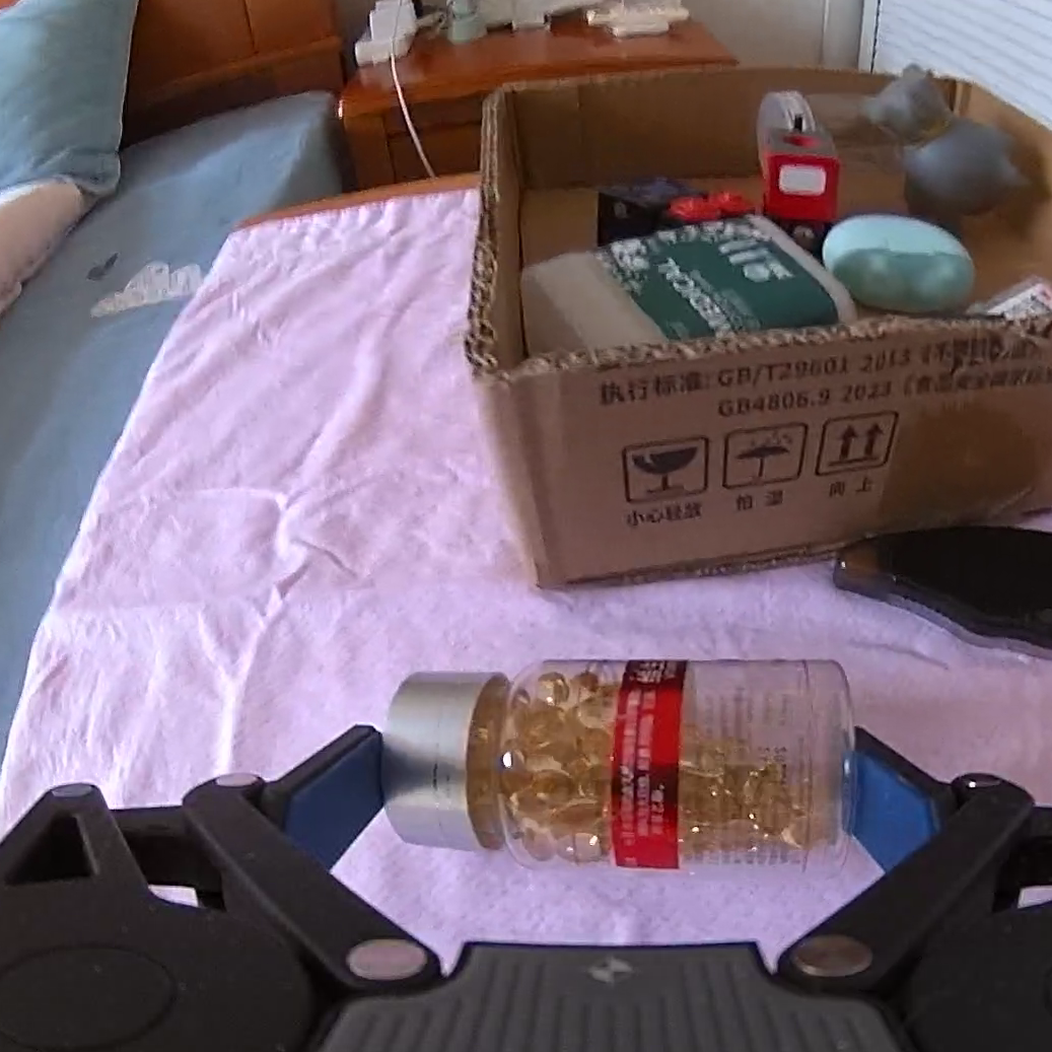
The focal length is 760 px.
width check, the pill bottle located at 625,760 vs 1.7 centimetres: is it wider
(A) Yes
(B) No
A
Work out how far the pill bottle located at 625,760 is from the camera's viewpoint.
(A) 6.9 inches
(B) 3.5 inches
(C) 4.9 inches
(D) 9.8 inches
C
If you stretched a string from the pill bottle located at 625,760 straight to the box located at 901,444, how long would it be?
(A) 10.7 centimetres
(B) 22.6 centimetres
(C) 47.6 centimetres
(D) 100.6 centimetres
A
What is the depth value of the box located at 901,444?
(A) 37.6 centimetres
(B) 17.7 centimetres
B
